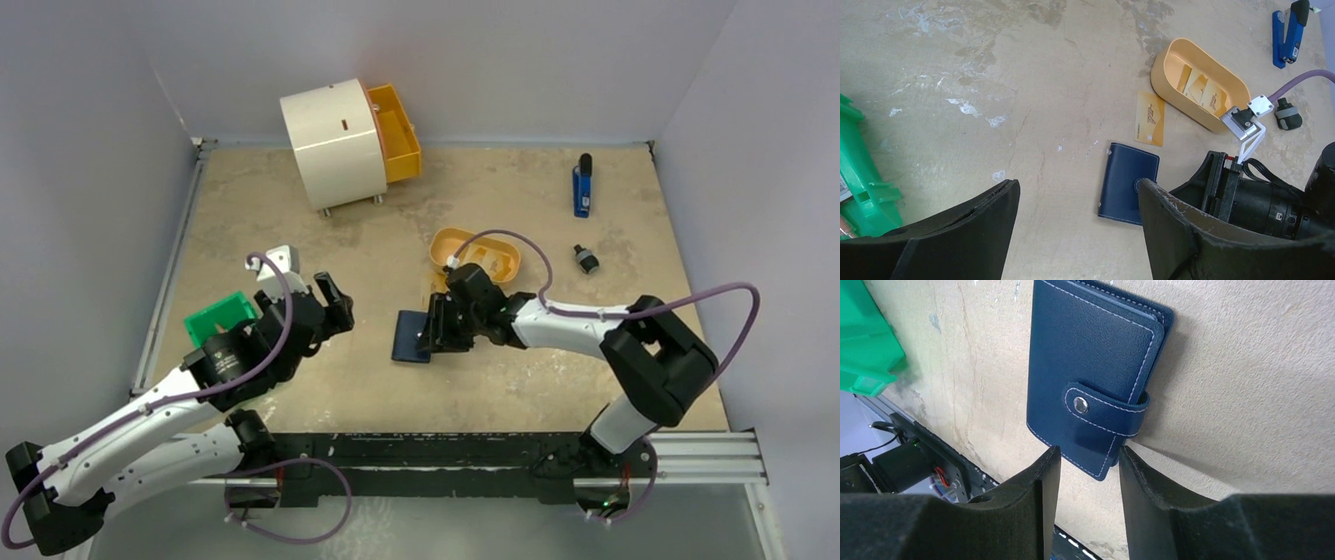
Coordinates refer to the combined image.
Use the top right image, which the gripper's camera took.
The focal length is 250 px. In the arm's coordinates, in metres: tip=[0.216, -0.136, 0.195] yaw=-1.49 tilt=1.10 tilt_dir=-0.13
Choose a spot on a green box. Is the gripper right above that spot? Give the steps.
Green box: at (863, 186)
Going straight down, the gripper lands at: (1027, 193)
Gap right in the image ≈ -0.137 m
Gap up in the image ≈ 0.001 m
Image right, in the arm's axes = (cos(yaw), sin(yaw)) = (cos(-1.49), sin(-1.49)) = (0.081, -0.997)
Image up, in the arm's axes = (-sin(yaw), cos(yaw)) = (0.997, 0.081)
Move = gap right × image right + gap up × image up = -0.137 × (0.081, -0.997) + 0.001 × (0.997, 0.081) = (-0.010, 0.137) m
Goal = tip + move = (0.216, -0.136) + (-0.010, 0.137) = (0.206, 0.001) m
Length of the move = √((-0.010)² + 0.137²) = 0.137 m
Lined up (within 0.02 m)? 0.137 ≥ 0.02, so no
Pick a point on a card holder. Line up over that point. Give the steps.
Card holder: at (1129, 182)
Going straight down, the gripper lands at: (1027, 193)
Gap right in the image ≈ 0.135 m
Gap up in the image ≈ 0.017 m
Image right, in the arm's axes = (cos(yaw), sin(yaw)) = (cos(-1.49), sin(-1.49)) = (0.081, -0.997)
Image up, in the arm's axes = (-sin(yaw), cos(yaw)) = (0.997, 0.081)
Move = gap right × image right + gap up × image up = 0.135 × (0.081, -0.997) + 0.017 × (0.997, 0.081) = (0.028, -0.133) m
Goal = tip + move = (0.216, -0.136) + (0.028, -0.133) = (0.244, -0.269) m
Length of the move = √(0.028² + (-0.133)²) = 0.136 m
Lined up to begin with (within 0.02 m)? 0.136 ≥ 0.02, so no
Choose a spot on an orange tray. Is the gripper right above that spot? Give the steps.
Orange tray: at (1167, 81)
Going straight down, the gripper lands at: (1027, 193)
Gap right in the image ≈ 0.188 m
Gap up in the image ≈ 0.167 m
Image right, in the arm's axes = (cos(yaw), sin(yaw)) = (cos(-1.49), sin(-1.49)) = (0.081, -0.997)
Image up, in the arm's axes = (-sin(yaw), cos(yaw)) = (0.997, 0.081)
Move = gap right × image right + gap up × image up = 0.188 × (0.081, -0.997) + 0.167 × (0.997, 0.081) = (0.182, -0.174) m
Goal = tip + move = (0.216, -0.136) + (0.182, -0.174) = (0.398, -0.310) m
Length of the move = √(0.182² + (-0.174)²) = 0.252 m
Lined up (within 0.02 m)? 0.252 ≥ 0.02, so no
